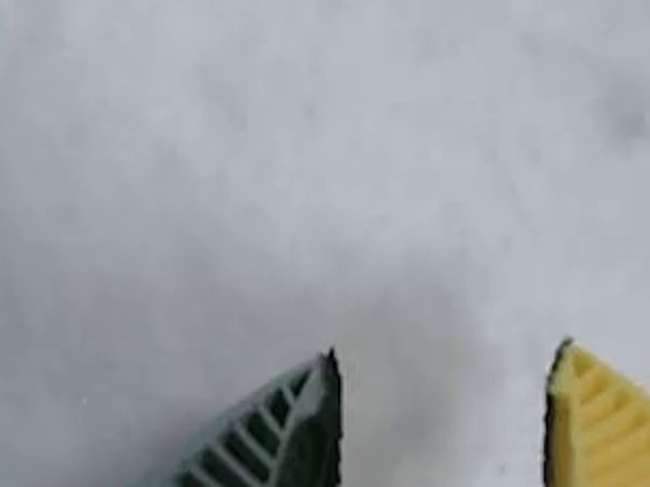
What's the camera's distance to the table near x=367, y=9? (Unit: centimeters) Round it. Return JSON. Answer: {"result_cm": 16}
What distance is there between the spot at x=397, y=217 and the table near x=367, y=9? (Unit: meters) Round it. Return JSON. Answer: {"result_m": 0.03}
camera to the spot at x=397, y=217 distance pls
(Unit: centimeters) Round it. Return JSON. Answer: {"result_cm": 15}
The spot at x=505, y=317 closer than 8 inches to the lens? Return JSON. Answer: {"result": true}
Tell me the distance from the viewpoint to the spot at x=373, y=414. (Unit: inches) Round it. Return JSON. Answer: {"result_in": 6}
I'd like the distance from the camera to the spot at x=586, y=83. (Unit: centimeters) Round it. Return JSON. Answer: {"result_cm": 15}
